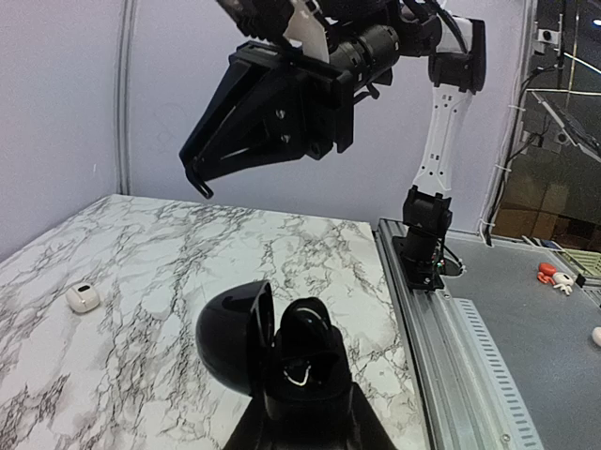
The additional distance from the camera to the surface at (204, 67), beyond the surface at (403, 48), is 441 millimetres.
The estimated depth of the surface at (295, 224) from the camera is 697 millimetres.
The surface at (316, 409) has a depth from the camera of 62 millimetres.
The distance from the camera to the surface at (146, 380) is 283 millimetres.
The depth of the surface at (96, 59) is 582 millimetres.
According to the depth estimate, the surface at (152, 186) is 828 millimetres from the camera.
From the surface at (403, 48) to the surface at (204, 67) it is 606 millimetres.
